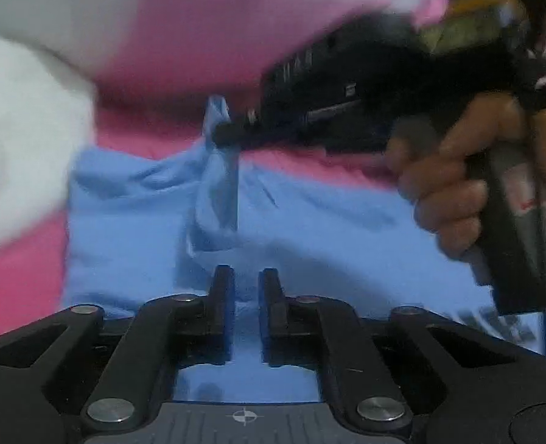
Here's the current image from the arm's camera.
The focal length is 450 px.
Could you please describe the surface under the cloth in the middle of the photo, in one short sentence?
The cloth is lying on what looks like a pink or red fabric surface.
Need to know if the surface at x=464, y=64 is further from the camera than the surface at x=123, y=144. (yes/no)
No
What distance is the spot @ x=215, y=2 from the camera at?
The spot @ x=215, y=2 sits about 15.4 inches away.
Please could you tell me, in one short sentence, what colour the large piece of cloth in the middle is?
The large piece of cloth is light blue.
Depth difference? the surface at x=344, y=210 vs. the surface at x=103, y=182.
4.3 inches, approximately.
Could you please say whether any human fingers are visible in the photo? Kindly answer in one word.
Yes
